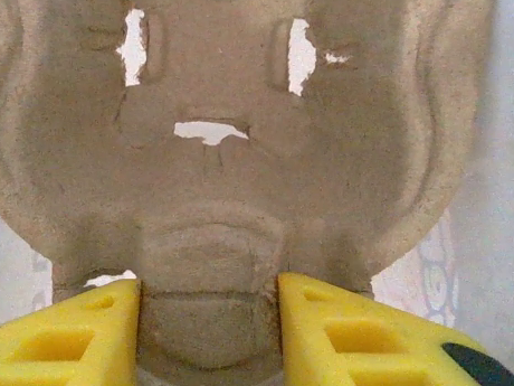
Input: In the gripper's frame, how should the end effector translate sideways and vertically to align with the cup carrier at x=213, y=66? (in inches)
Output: right: 0.1 in and up: 1.6 in
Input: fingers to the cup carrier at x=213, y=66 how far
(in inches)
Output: ~2.1 in
